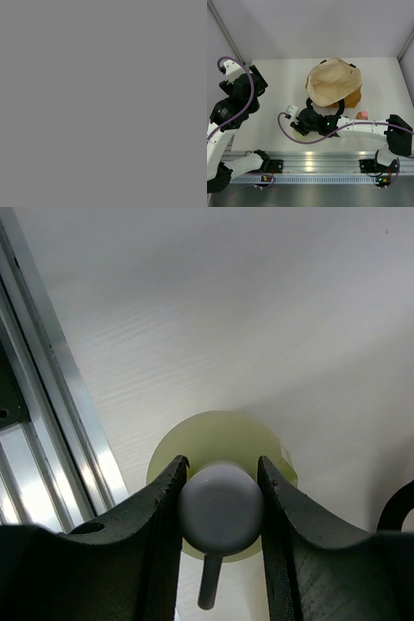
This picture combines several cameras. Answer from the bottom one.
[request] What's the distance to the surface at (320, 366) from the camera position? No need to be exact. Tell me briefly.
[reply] Approximately 288 millimetres.
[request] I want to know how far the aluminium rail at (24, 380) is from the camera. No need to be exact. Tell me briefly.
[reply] Approximately 292 millimetres.
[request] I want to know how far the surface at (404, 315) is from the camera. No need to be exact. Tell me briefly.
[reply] 289 millimetres or so.
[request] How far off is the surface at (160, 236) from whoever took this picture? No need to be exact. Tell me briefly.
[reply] Roughly 297 millimetres.
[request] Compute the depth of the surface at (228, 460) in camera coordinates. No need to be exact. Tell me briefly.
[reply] 155 millimetres.
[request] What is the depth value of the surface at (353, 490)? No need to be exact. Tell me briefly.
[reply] The surface at (353, 490) sits about 282 millimetres away.
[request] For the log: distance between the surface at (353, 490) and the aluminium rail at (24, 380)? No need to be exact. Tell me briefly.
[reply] I'd say 295 millimetres.
